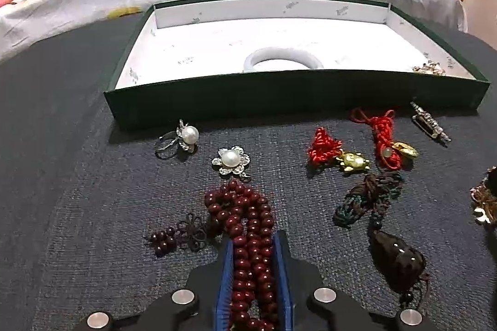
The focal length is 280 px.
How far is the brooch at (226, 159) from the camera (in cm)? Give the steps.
True span ≈ 2.1 cm
Endpoints: (214, 158), (248, 163)
Apparent span = √((248 - 214)² + (163 - 158)²) = 34 px
Depth = focal length · true span / apparent span = 280 · 2.1 / 34 = 17.3 cm
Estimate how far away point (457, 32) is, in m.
0.43
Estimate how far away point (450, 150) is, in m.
0.18
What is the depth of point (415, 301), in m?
0.11
